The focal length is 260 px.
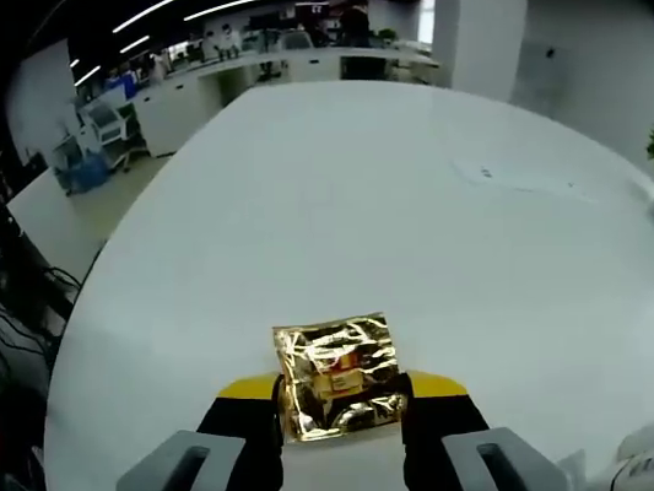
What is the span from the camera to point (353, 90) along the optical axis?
59.1 cm

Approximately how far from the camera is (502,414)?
107 mm

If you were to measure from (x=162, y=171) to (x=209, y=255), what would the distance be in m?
0.250

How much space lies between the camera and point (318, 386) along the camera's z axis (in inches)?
4.20

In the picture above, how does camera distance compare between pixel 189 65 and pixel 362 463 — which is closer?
pixel 362 463

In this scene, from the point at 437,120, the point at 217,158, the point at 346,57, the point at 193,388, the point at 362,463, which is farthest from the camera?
the point at 346,57

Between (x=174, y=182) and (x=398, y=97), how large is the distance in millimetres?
518

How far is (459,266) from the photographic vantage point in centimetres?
18.9

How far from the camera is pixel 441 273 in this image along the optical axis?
186 millimetres

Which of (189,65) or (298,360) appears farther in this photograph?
(189,65)

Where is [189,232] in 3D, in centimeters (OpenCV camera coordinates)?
(-13.8, -1.5, 23.5)

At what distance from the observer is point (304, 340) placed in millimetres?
117

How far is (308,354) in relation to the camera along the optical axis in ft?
0.374

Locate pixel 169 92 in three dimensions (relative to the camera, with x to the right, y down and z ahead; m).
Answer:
(-1.359, -1.351, 1.656)

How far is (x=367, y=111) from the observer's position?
45.1 centimetres

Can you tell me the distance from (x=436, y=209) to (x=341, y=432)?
212 millimetres

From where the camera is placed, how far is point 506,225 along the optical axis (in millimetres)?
221

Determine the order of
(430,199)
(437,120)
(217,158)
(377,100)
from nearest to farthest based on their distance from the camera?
1. (430,199)
2. (217,158)
3. (437,120)
4. (377,100)

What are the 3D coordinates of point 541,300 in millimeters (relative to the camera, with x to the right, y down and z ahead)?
(180, 42, 159)

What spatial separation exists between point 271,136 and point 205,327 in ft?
1.026

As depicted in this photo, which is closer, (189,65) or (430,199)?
(430,199)

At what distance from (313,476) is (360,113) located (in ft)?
1.676

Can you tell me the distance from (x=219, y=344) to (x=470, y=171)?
1.099 feet
